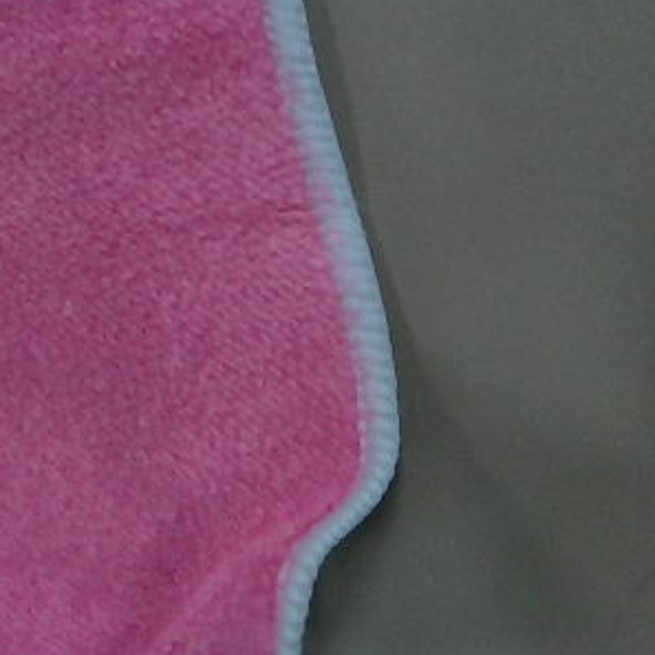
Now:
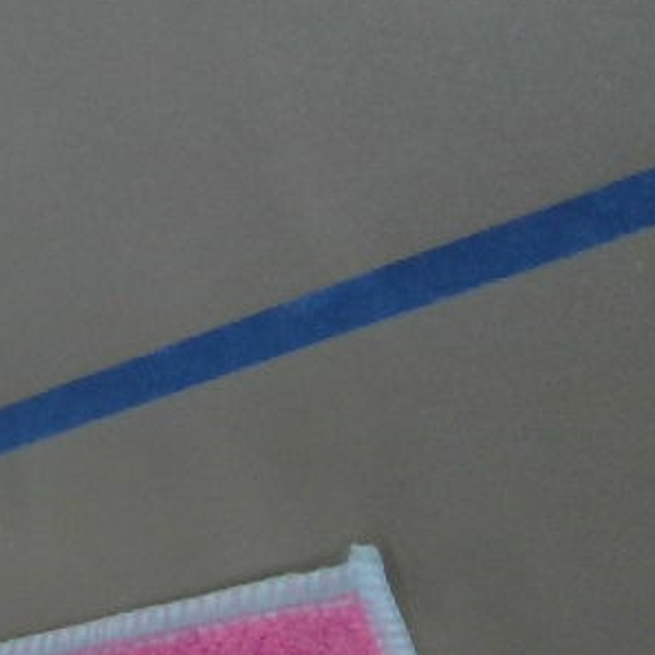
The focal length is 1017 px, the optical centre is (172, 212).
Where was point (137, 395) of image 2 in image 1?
out of view
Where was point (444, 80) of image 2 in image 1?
out of view
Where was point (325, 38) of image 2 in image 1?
out of view
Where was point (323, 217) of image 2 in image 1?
out of view
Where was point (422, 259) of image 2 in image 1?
out of view
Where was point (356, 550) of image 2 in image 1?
out of view
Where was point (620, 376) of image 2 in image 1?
out of view
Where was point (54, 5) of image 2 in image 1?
out of view
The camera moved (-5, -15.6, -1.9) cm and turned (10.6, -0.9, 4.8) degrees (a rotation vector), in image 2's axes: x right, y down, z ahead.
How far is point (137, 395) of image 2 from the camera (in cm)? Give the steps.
Match in image 1: out of view, so can't triangulate
Depth: about 22.4 cm
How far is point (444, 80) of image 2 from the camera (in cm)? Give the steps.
Match in image 1: out of view, so can't triangulate
Depth: about 20.3 cm
